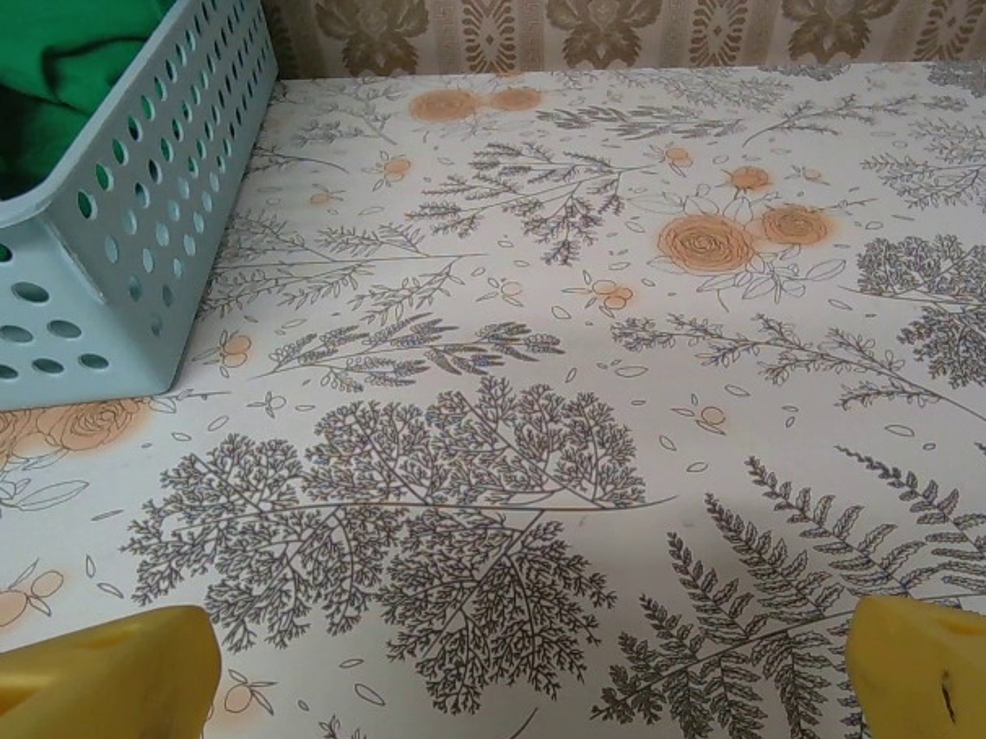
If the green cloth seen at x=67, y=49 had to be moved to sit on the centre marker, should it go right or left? right
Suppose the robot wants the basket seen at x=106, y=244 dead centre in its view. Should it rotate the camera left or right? left
